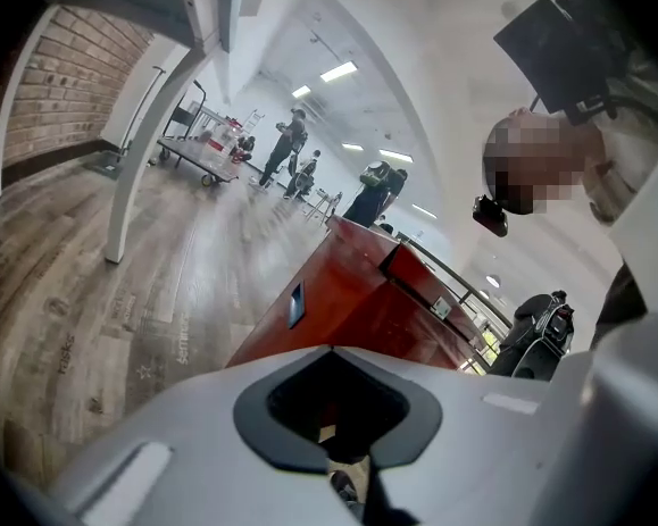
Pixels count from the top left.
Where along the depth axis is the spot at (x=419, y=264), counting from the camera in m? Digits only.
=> 0.12
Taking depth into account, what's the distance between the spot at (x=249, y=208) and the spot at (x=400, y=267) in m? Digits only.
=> 1.99
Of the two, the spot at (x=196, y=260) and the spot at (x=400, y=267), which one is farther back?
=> spot at (x=196, y=260)
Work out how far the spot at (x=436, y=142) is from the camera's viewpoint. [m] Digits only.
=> 1.98
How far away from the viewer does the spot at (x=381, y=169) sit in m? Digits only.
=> 1.95
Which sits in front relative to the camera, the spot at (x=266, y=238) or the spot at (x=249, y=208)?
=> spot at (x=266, y=238)
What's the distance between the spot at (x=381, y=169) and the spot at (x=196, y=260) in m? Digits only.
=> 2.14
